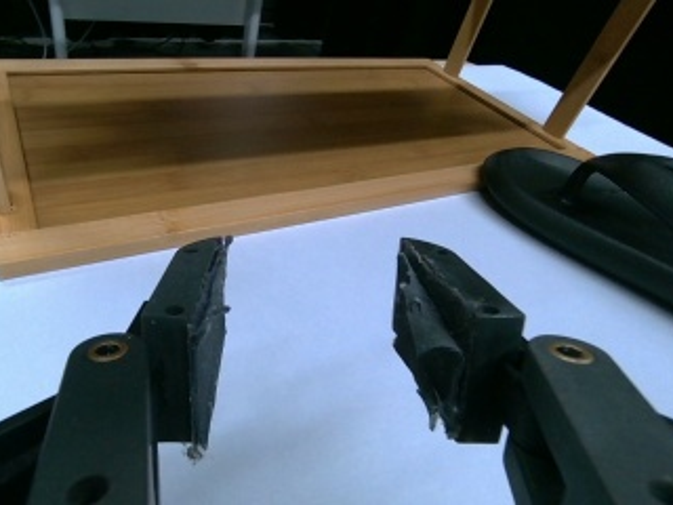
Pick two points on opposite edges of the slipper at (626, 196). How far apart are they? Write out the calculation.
Physical span ≈ 6.8 cm
Edges: (591, 264), (648, 156)
Apparent span = √((648 - 591)² + (264 - 156)²) = 122 px
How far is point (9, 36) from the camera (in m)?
1.782
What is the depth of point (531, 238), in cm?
30.0
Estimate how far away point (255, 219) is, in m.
0.254
